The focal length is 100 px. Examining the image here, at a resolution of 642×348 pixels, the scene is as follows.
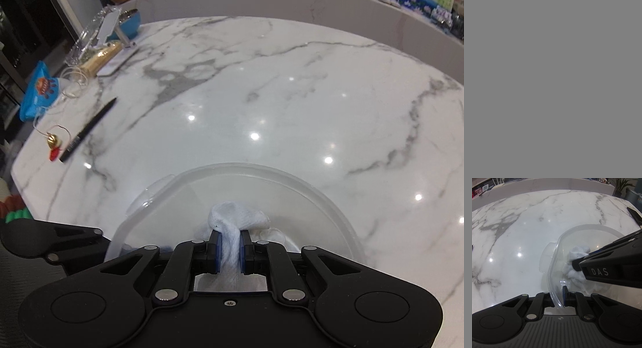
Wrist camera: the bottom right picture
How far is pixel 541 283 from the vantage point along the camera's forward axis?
16.9 centimetres

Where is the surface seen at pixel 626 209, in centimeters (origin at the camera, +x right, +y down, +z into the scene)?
(35.3, -28.0, 35.1)

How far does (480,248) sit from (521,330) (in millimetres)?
260

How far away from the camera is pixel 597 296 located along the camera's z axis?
0.084 m

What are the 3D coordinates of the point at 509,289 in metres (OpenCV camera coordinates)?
(-0.089, 0.048, 0.162)

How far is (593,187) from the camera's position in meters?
1.032

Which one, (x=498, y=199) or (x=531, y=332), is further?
(x=498, y=199)

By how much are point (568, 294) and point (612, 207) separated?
43.5cm

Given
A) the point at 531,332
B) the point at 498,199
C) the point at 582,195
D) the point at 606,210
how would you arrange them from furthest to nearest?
the point at 498,199
the point at 582,195
the point at 606,210
the point at 531,332

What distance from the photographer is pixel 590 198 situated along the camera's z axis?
0.356 metres

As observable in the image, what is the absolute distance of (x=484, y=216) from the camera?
0.285 metres

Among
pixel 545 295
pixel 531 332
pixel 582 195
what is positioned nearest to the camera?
pixel 531 332

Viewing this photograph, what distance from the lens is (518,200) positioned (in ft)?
1.073

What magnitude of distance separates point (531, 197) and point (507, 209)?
120mm

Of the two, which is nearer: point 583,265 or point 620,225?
point 583,265

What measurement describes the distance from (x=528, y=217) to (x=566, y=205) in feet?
0.460

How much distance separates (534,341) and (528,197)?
18.25 inches

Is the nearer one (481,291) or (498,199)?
(481,291)

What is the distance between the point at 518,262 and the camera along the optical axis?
18.9cm

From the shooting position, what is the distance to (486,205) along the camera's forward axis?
348 mm

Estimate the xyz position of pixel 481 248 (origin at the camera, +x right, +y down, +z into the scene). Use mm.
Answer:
(-207, -41, 206)

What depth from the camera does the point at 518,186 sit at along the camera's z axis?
35.58 inches

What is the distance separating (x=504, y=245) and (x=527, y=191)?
1.246 metres
